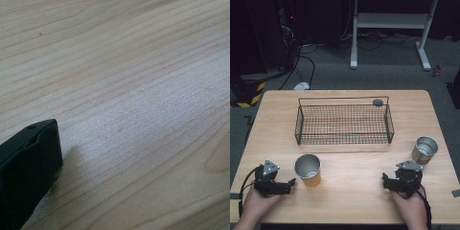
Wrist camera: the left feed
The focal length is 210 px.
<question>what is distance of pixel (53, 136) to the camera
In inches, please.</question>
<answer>Roughly 3.2 inches.</answer>
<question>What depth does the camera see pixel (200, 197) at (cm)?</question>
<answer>About 8.7 centimetres from the camera.</answer>
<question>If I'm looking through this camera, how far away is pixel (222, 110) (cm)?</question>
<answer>I'd estimate 10.3 centimetres.</answer>
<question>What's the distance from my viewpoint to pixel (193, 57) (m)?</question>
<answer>About 0.120 metres.</answer>
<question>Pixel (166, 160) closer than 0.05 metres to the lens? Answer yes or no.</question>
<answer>no</answer>
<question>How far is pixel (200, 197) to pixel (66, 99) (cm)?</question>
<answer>I'd say 8.3 centimetres.</answer>
